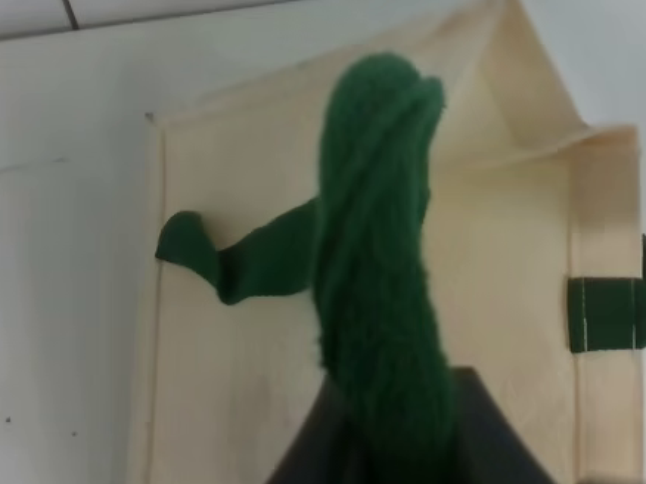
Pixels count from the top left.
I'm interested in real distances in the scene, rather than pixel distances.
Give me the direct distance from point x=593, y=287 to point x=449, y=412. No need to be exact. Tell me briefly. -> Close to 412 mm.
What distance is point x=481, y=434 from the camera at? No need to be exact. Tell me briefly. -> 100 mm, roughly.
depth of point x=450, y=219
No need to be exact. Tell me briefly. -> It's about 487 mm away.
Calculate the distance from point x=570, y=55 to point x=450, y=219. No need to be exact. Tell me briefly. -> Straight line: 144 mm.
